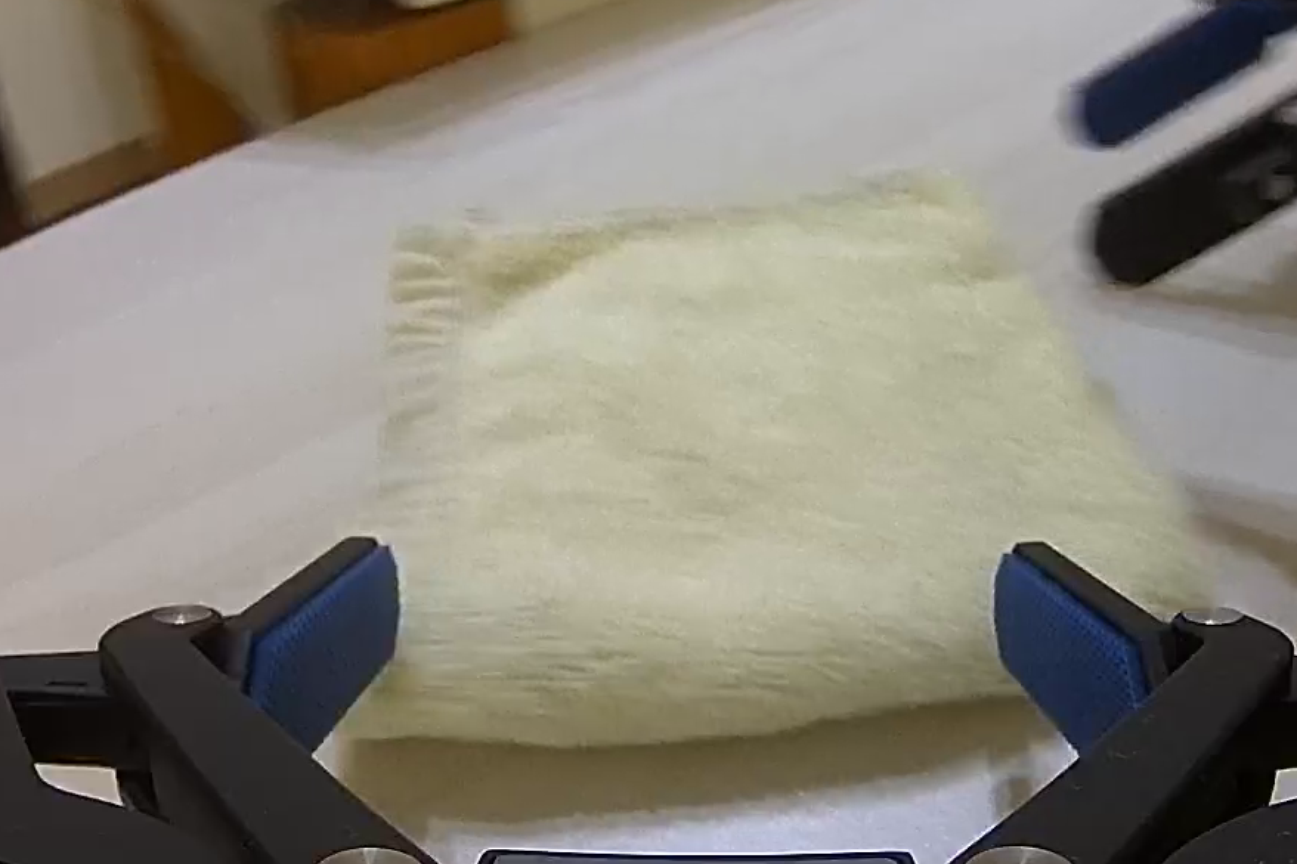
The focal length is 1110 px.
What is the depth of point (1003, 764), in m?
0.155
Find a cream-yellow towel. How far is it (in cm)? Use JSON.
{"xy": [709, 470], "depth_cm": 19.2}
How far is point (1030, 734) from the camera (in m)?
0.159
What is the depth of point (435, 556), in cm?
17.7
